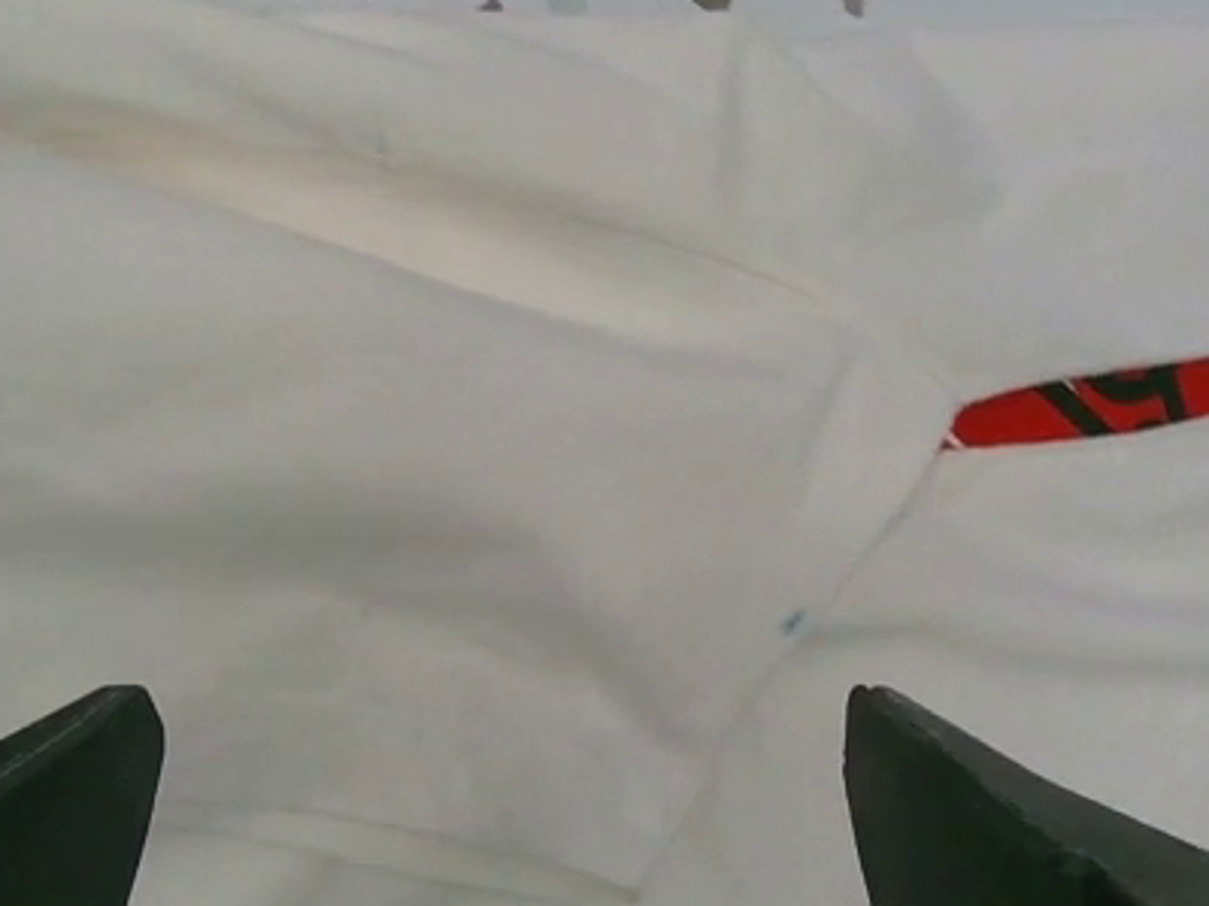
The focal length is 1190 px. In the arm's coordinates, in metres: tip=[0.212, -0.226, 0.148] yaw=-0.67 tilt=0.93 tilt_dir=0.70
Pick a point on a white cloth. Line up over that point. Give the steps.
White cloth: pixel (443, 401)
Spot straight below the gripper: (372, 659)
Offset right in the picture ≈ 0.016 m
Offset up in the picture ≈ 0.061 m
Picture right, in the arm's axes = (cos(yaw), sin(yaw)) = (cos(-0.67), sin(-0.67)) = (0.784, -0.621)
Picture up, in the arm's axes = (-sin(yaw), cos(yaw)) = (0.621, 0.784)
Move = offset right × picture right + offset up × picture up = 0.016 × (0.784, -0.621) + 0.061 × (0.621, 0.784) = (0.050, 0.038) m
Goal = tip + move = (0.212, -0.226) + (0.050, 0.038) = (0.262, -0.188) m
Distance to move = √(0.050² + 0.038²) = 0.063 m
Lined up before moving (within 0.02 m)? 0.063 ≥ 0.02, so no
